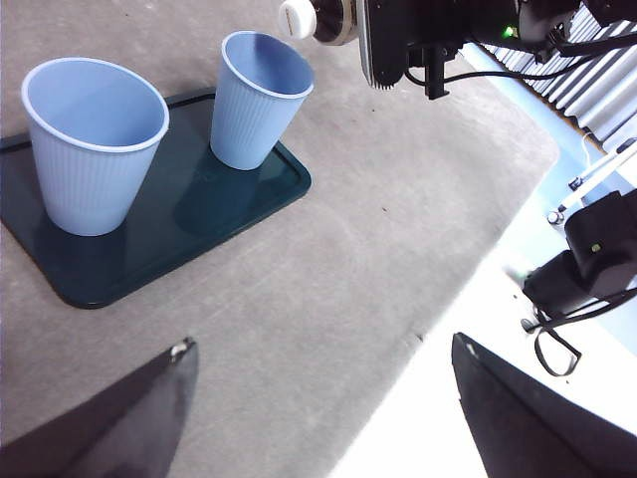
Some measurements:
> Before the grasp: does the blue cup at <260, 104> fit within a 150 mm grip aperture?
Yes.
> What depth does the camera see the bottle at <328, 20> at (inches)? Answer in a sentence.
The depth of the bottle at <328, 20> is 15.5 in.
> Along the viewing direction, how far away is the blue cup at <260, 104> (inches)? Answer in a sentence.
The distance from the camera to the blue cup at <260, 104> is 15.1 in.
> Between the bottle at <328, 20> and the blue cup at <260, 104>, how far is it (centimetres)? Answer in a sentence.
The straight-line distance between the blue cup at <260, 104> and the bottle at <328, 20> is 9.6 cm.
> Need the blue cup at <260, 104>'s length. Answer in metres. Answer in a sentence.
The estimate for the length of the blue cup at <260, 104> is 0.123 m.
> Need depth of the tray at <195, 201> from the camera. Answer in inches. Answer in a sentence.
The tray at <195, 201> has a depth from the camera of 16.2 in.
